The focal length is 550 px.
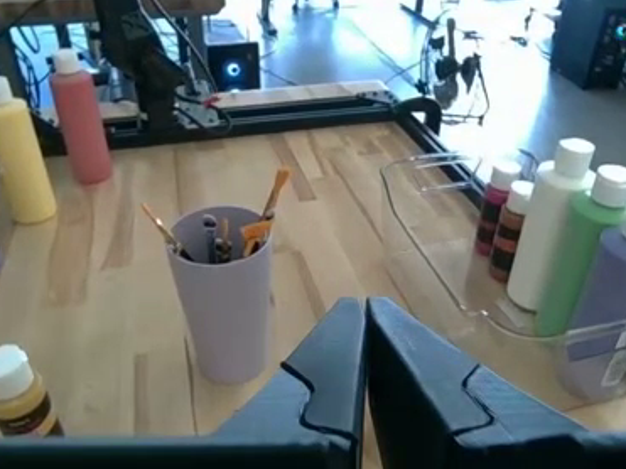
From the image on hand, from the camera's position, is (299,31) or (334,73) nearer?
(334,73)

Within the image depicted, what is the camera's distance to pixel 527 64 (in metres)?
3.530

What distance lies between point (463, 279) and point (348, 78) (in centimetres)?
283.7

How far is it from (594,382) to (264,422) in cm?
42.8

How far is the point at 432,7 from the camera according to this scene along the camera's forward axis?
14.941 ft

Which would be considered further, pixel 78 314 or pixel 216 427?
pixel 78 314

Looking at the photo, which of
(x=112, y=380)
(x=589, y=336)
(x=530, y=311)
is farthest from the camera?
(x=530, y=311)

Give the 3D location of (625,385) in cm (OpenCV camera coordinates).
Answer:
(24.7, 11.9, 42.4)

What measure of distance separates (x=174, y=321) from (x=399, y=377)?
0.452 meters

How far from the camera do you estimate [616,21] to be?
295.8cm

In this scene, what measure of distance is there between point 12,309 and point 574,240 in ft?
1.638

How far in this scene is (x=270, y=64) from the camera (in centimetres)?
341.0

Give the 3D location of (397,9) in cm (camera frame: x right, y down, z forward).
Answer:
(71.9, -191.9, 461.3)

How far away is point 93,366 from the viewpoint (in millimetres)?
459

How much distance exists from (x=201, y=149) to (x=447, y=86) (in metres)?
1.975

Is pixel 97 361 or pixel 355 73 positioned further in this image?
pixel 355 73

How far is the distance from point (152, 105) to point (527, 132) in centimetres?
236.7

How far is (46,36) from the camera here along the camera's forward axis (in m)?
1.752

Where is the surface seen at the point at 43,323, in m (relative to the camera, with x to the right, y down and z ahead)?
(-0.246, 0.081, 0.500)

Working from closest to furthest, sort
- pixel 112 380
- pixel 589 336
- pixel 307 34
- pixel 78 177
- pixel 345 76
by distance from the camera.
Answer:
pixel 589 336, pixel 112 380, pixel 78 177, pixel 345 76, pixel 307 34

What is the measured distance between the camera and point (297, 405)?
6.4 centimetres

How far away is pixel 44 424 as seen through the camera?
1.188 feet

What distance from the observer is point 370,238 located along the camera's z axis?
61.2cm
